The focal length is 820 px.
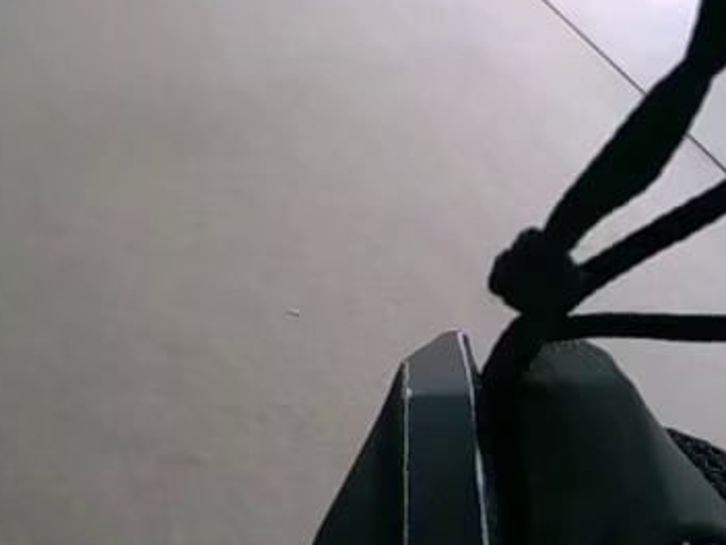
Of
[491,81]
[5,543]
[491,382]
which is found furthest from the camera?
[491,81]

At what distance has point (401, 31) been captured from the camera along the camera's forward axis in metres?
0.405

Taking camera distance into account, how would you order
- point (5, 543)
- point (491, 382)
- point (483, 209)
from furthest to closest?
1. point (483, 209)
2. point (5, 543)
3. point (491, 382)

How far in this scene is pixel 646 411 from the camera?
72mm

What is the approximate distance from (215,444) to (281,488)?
0.077 feet

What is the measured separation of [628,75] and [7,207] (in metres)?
0.266

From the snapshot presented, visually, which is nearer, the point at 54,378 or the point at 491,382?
the point at 491,382

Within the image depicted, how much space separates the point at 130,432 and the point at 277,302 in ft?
0.200

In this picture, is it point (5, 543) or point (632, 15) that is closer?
point (5, 543)

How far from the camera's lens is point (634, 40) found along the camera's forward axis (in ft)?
1.296

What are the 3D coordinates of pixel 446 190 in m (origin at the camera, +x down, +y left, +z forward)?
(-0.030, -0.031, 0.301)

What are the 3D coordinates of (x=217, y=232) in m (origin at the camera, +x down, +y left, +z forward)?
(-0.014, 0.050, 0.286)

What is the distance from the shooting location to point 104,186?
1.012 ft

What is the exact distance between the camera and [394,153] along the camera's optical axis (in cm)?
32.0

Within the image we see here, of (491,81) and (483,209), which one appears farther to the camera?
(491,81)

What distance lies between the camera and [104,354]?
9.67 inches

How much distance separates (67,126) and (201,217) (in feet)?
0.298

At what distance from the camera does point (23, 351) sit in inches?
9.75

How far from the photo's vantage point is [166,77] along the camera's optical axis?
0.373 m

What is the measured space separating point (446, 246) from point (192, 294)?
0.085 m

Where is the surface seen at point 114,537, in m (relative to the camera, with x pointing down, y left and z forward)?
(0.065, 0.061, 0.200)

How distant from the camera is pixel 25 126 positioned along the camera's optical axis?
0.344 meters

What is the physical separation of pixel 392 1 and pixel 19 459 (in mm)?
308
